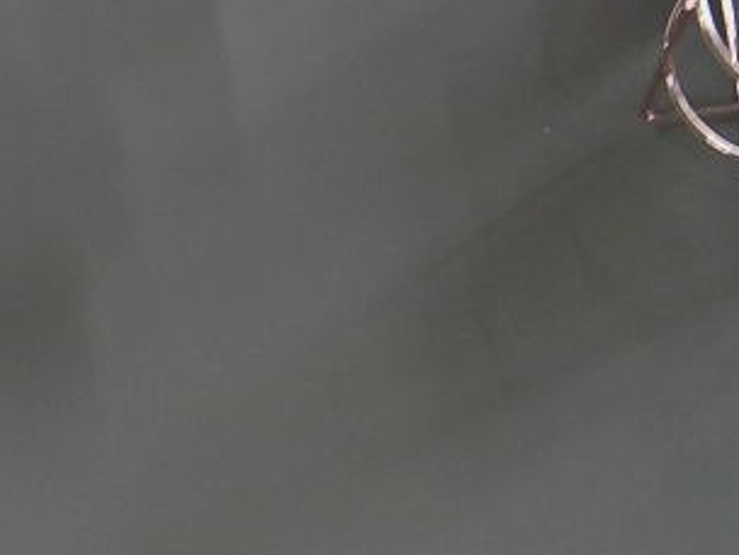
Query: Does the spot at pixel (x=241, y=251) lie beyond 30cm of the camera?
Result: yes
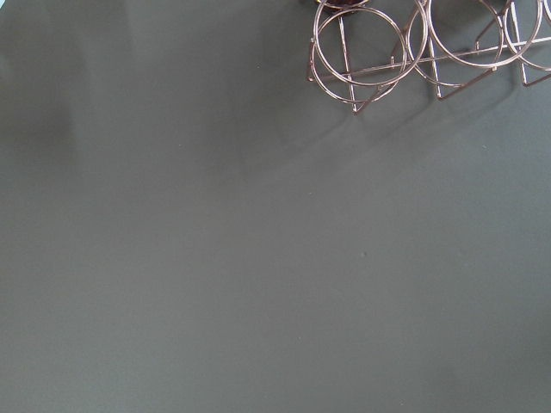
Query: Does the spot at pixel (x=178, y=27) lie beyond 67cm of the camera?
Result: no
